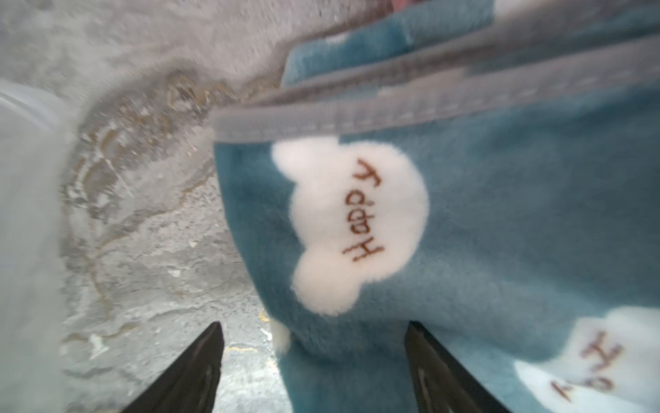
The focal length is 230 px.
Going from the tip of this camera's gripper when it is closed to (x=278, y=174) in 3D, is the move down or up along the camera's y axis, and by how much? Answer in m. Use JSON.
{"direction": "up", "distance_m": 0.062}

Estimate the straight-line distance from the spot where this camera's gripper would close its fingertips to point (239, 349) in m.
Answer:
0.073

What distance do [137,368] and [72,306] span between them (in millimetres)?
52

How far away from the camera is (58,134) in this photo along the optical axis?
0.141 metres

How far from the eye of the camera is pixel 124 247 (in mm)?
140

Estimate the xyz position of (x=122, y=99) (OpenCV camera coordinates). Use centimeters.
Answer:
(-12.0, -6.0, 14.3)

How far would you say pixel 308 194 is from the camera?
0.097 m

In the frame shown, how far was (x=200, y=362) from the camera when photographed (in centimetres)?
7.8

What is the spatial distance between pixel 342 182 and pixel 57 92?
0.185 m

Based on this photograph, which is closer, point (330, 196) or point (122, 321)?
point (330, 196)

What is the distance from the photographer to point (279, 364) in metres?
0.109

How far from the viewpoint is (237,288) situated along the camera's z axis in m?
0.142

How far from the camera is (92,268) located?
0.454 ft

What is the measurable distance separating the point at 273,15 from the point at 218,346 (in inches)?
6.92

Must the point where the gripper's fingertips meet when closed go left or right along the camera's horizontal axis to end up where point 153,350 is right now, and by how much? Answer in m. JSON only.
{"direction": "left", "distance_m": 0.098}

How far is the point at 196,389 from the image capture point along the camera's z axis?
0.256ft

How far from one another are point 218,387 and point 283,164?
0.437ft

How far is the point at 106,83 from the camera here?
14.3 cm

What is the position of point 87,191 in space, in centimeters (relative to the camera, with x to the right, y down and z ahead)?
(-13.9, -0.7, 14.0)

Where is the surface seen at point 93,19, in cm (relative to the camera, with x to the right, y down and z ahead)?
(-13.9, -10.7, 14.4)

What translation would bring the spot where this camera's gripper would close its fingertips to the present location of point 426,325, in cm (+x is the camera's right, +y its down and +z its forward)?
(4.5, -0.3, 0.1)

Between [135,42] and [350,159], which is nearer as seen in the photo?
[350,159]

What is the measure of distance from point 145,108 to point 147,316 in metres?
0.118

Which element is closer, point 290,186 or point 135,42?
point 290,186
